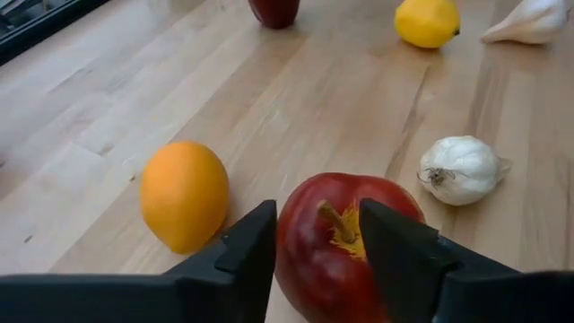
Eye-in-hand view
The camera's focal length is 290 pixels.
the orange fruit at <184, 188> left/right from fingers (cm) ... left by 7.3
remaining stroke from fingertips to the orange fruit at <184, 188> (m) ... 0.062
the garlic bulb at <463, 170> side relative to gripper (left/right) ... right
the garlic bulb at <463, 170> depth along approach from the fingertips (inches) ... 2.7
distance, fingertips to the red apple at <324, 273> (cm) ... 2.2
